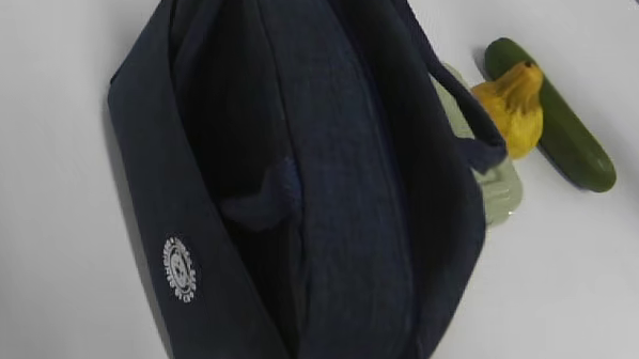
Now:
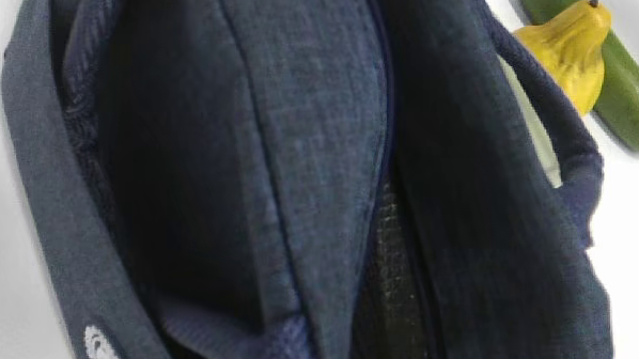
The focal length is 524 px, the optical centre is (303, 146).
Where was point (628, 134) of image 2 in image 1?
[574, 171]
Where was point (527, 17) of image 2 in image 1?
[489, 77]
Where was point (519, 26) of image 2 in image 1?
[481, 82]
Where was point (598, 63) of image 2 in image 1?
[537, 109]
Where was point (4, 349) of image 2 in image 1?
[80, 273]
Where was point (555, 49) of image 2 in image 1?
[502, 97]
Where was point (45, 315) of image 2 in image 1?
[110, 253]
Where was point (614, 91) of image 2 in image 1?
[558, 134]
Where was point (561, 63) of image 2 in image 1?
[508, 107]
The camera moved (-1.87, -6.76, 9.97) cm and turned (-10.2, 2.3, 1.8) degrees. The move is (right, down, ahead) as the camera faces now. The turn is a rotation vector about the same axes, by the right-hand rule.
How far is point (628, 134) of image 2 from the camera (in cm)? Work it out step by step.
Same point in image 1: (574, 171)
Lens distortion: small
With the camera's turn undone = (574, 171) rotated by (10.2, -2.3, -1.8) degrees = (549, 70)
Disparity in x = 549 - 628 = -79 px
Pixels from centre = 549 - 303 = 246 px
Depth = (focal length * move right - pixels from centre * move ahead) / disparity = (524 * (-1.87) - 246 * 9.97) / (-79) = (-979.88 - 2452.62) / (-79) = -3432.5 / (-79) = 43.4 cm
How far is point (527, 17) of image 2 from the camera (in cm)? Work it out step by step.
Same point in image 1: (489, 77)
Lens distortion: small
With the camera's turn undone = (489, 77) rotated by (10.2, -2.3, -1.8) degrees = (469, -25)
Disparity in x = 469 - 527 = -58 px
Pixels from centre = 469 - 303 = 166 px
Depth = (focal length * move right - pixels from centre * move ahead) / disparity = (524 * (-1.87) - 166 * 9.97) / (-58) = (-979.88 - 1655.02) / (-58) = -2634.9 / (-58) = 45.4 cm
